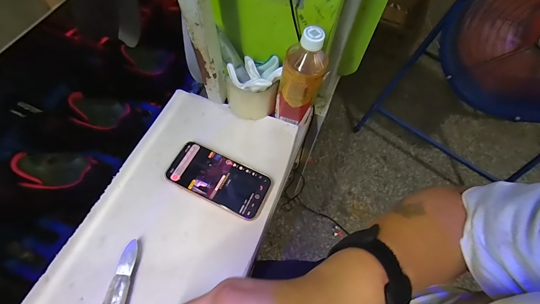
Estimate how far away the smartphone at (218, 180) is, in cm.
41.1
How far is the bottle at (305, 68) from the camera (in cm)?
40.6
